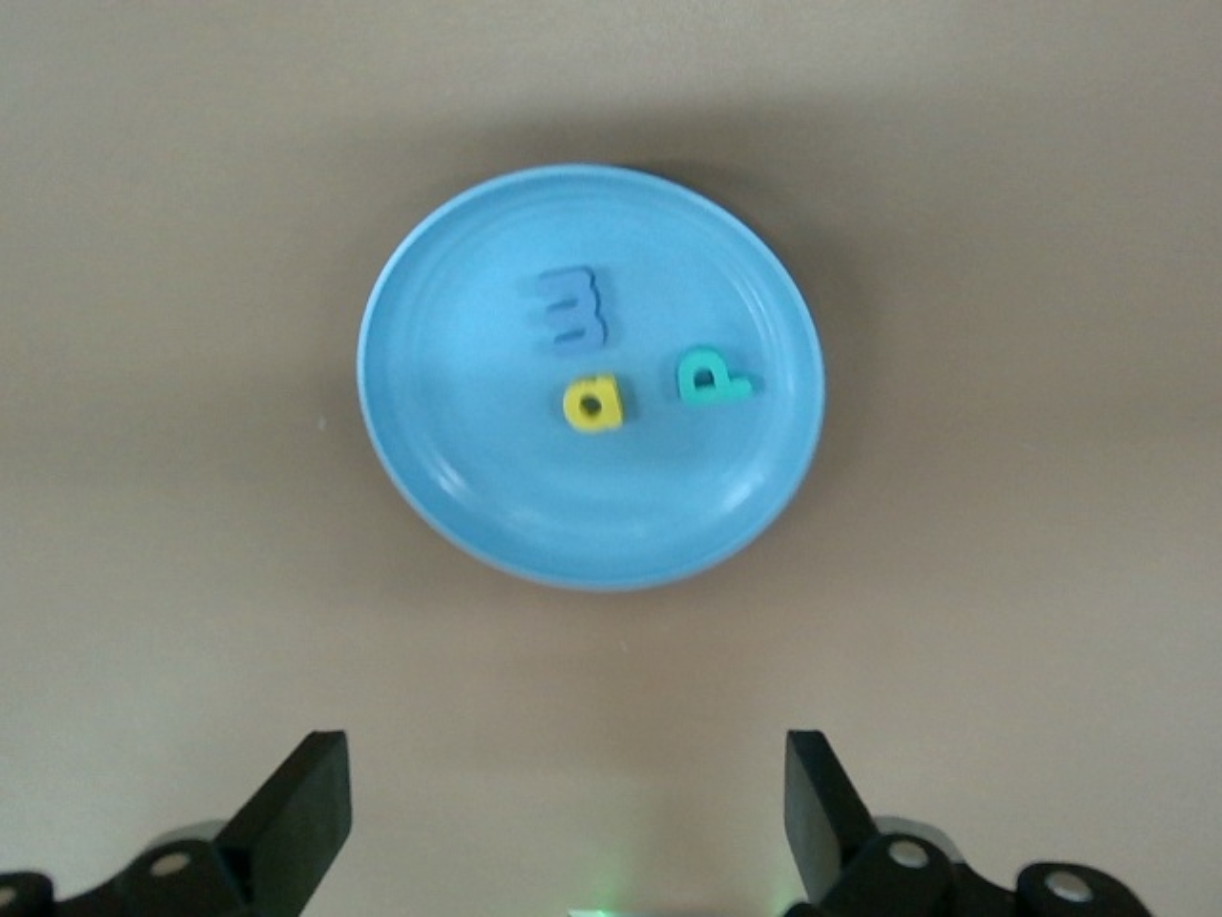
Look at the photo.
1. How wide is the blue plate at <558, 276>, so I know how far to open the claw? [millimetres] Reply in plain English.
Looks like 195 millimetres.
